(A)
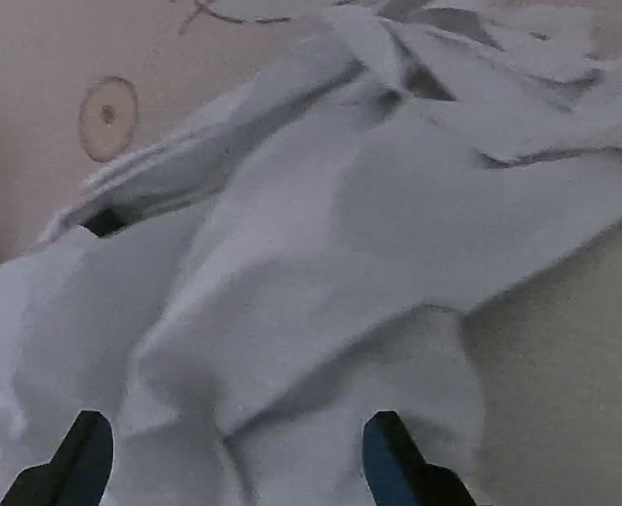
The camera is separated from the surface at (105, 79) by 12 in.
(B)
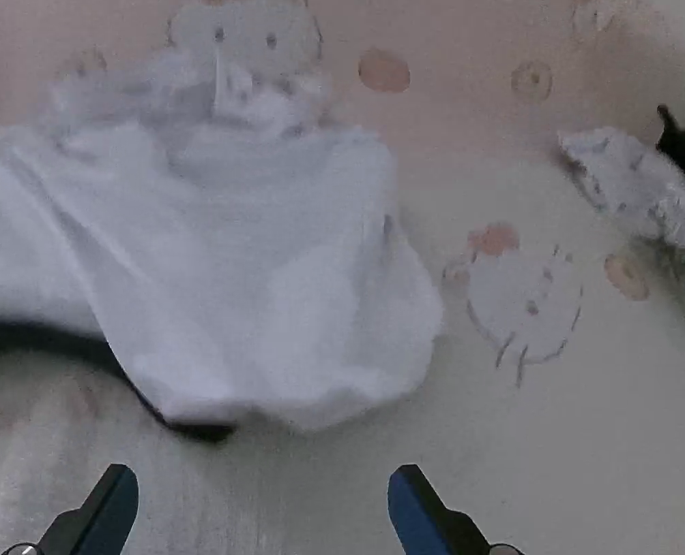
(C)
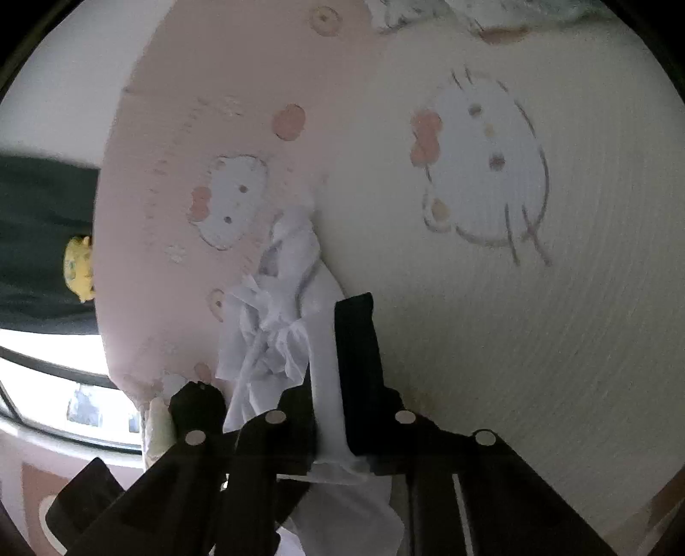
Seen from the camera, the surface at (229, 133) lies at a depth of 15 in.
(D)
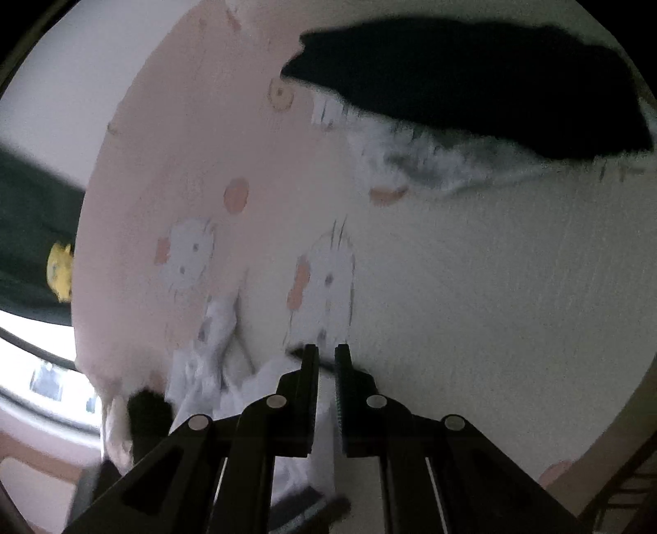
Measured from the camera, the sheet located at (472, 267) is 6 in away.
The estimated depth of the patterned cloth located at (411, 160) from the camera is 7 in.
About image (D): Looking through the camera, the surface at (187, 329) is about 20 in away.
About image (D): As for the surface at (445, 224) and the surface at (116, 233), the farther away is the surface at (116, 233).
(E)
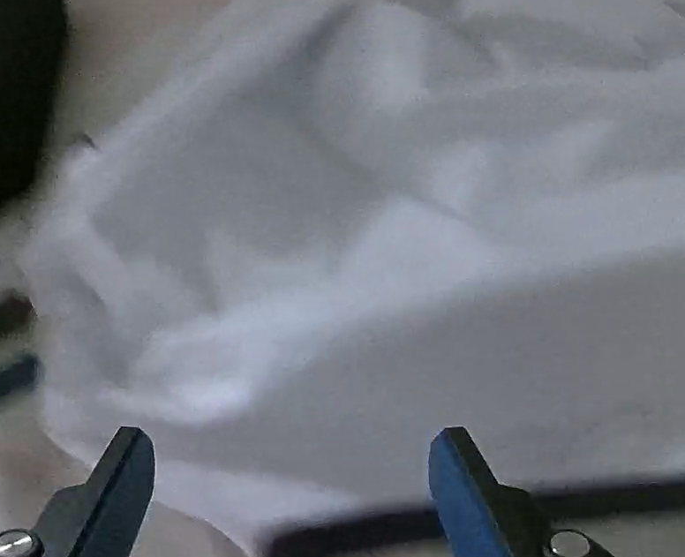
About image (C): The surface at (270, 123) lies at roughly 14 in from the camera.
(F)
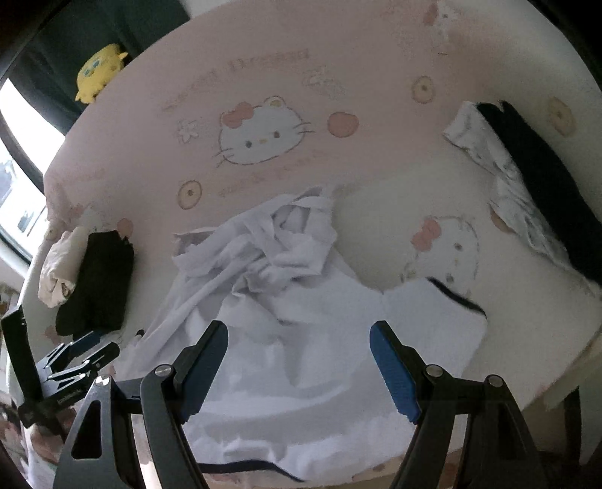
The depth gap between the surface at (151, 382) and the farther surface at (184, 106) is 12 in.
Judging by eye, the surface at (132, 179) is 16 in from the camera.
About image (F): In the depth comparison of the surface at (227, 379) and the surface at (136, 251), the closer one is the surface at (227, 379).
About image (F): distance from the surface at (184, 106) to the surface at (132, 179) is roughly 8 in
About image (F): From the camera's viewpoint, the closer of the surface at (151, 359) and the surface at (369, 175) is the surface at (151, 359).
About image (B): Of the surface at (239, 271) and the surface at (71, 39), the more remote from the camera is the surface at (71, 39).
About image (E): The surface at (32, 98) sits 12 in from the camera.
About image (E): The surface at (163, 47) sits 12 in from the camera.
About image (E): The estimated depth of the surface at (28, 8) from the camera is 11 in.
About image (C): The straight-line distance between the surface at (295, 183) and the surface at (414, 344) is 13 in.
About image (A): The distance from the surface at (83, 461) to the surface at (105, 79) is 11 in.
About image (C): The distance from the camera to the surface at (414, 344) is 7 in.
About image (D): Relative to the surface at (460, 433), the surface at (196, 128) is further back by 13 in.
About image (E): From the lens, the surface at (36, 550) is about 3 in away.
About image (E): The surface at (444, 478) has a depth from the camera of 4 in.
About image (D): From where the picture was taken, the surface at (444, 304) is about 6 in away.
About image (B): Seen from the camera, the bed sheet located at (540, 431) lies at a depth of 7 in.
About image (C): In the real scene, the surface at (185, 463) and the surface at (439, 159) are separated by 9 in, point to point.
